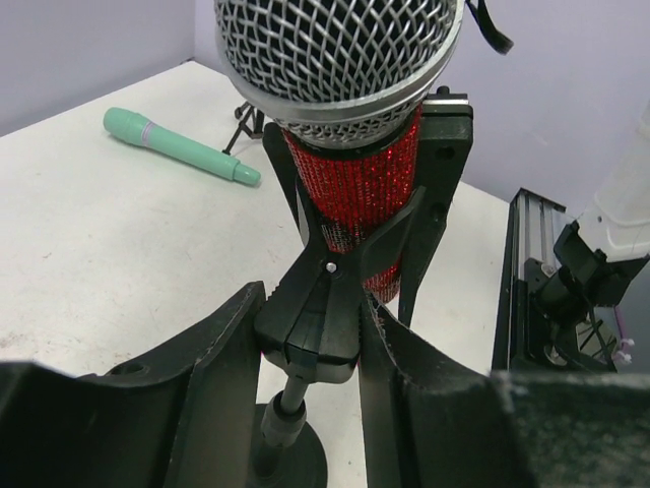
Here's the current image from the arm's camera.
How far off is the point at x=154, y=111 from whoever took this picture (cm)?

approximately 66.3 centimetres

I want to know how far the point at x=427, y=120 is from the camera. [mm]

approximately 170 millimetres

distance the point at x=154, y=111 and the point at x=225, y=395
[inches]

approximately 26.9 inches

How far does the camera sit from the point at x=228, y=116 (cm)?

approximately 71.0 centimetres

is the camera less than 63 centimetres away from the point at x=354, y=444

yes

